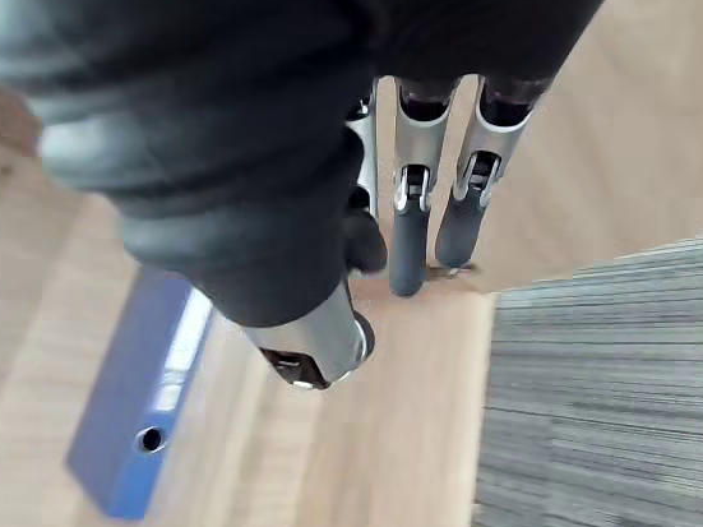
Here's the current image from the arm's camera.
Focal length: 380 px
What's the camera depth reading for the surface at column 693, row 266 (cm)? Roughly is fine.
roughly 52 cm

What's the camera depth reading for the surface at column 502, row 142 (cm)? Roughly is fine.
roughly 12 cm

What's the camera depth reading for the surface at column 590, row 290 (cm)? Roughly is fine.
roughly 61 cm

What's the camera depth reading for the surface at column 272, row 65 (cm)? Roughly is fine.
roughly 5 cm

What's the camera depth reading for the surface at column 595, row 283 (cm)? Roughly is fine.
roughly 60 cm

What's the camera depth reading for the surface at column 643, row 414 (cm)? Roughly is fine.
roughly 50 cm

